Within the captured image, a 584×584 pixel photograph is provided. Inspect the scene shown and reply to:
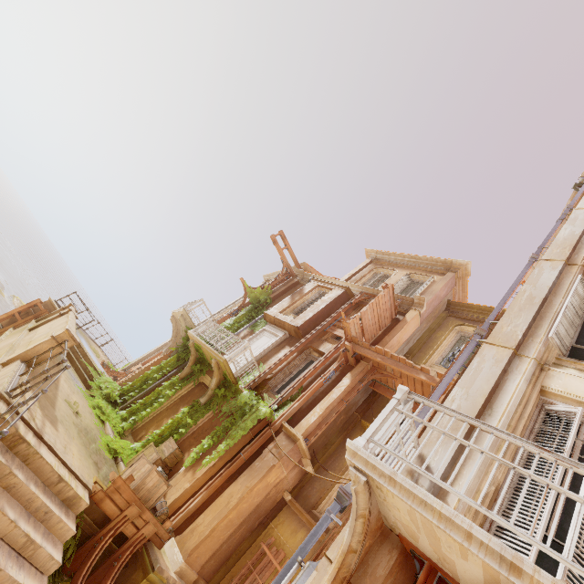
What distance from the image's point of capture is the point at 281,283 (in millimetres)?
19484

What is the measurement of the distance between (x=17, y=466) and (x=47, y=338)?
3.65 metres

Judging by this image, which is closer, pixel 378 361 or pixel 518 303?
pixel 518 303

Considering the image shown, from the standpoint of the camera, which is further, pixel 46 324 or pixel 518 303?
pixel 46 324

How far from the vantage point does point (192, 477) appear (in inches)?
360

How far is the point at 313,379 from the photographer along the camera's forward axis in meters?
11.8

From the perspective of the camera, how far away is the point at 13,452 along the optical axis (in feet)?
17.2

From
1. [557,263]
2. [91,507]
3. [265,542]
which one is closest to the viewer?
[91,507]

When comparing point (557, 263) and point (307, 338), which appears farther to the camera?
point (307, 338)

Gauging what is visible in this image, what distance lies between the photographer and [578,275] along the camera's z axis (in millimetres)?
7043

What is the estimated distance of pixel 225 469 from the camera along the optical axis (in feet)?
29.9

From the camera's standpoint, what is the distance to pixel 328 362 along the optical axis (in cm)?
1240

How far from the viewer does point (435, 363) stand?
13.2 m

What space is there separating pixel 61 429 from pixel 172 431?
4443 millimetres

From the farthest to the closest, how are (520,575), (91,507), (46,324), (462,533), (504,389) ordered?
(46,324), (91,507), (504,389), (462,533), (520,575)

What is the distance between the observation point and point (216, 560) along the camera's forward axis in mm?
8203

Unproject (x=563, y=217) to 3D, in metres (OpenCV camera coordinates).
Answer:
(9.25, -2.53, 9.95)

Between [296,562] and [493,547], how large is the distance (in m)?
2.66

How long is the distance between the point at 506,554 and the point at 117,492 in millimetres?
7415

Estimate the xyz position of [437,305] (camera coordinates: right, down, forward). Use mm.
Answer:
(7255, 660, 14555)

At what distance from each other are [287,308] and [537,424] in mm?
12249

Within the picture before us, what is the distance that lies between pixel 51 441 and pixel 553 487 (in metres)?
8.26

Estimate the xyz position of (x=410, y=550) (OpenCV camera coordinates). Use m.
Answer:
(1.35, 2.95, 3.33)
